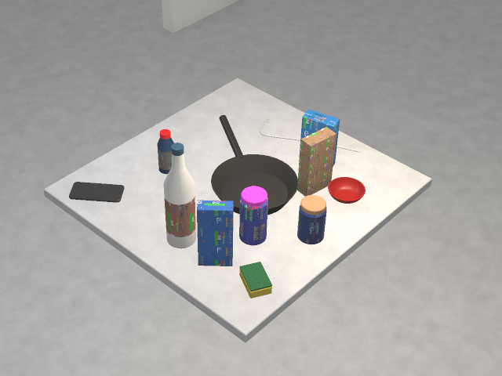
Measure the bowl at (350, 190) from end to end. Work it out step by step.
Real span ≈ 10.2 cm
Opposite edges: (328, 190), (365, 190)
Span in the image = 365 - 328 = 37 px
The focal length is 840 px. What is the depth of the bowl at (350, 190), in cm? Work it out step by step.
Depth = focal length * real span / span in the image = 840 * 10.2 / 37 = 231.6 cm
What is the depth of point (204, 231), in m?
2.034
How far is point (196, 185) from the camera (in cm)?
235.1
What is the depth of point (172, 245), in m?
2.159
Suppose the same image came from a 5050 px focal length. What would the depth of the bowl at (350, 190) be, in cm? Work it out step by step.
Depth = focal length * real span / span in the image = 5050 * 10.2 / 37 = 1392.2 cm
